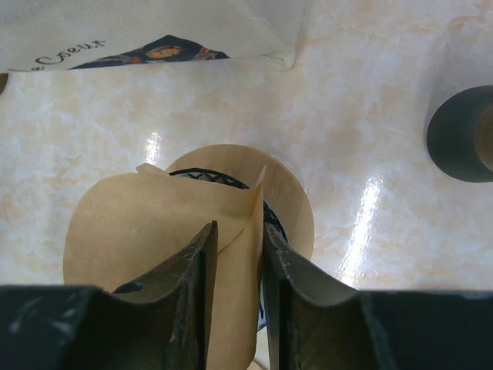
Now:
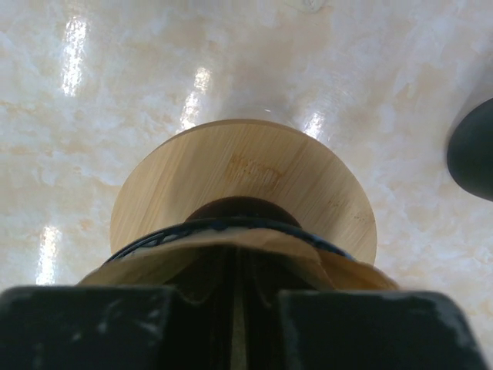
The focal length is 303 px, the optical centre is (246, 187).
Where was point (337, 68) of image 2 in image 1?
[316, 102]
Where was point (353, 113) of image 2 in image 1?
[337, 132]
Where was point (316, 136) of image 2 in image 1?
[311, 155]
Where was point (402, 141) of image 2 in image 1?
[385, 146]
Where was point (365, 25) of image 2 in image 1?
[329, 69]
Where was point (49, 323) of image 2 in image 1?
on the gripper
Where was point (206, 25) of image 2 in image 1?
[219, 94]
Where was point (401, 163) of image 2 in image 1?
[391, 165]
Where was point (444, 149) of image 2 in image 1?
[426, 147]
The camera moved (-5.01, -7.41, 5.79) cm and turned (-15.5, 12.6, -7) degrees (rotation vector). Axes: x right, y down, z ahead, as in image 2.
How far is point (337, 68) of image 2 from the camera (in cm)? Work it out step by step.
In image 1: (316, 102)
Lens distortion: small
Corrected for the turn = (316, 102) rotated by (15.5, -12.6, 7) degrees = (268, 15)
Parallax in x = 268 - 337 = -69 px
Pixels from centre = 268 - 246 = 22 px
Depth = (focal length * move right - pixels from centre * move ahead) / parallax = (303 * (-5.01) - 22 * 5.79) / (-69) = (-1518.03 - 127.38) / (-69) = -1645.41 / (-69) = 23.8 cm
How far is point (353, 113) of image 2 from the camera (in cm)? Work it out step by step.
In image 1: (337, 132)
Lens distortion: small
Corrected for the turn = (337, 132) rotated by (15.5, -12.6, 7) degrees = (284, 54)
Parallax in x = 284 - 353 = -69 px
Pixels from centre = 284 - 246 = 38 px
Depth = (focal length * move right - pixels from centre * move ahead) / parallax = (303 * (-5.01) - 38 * 5.79) / (-69) = (-1518.03 - 220.02) / (-69) = -1738.05 / (-69) = 25.2 cm
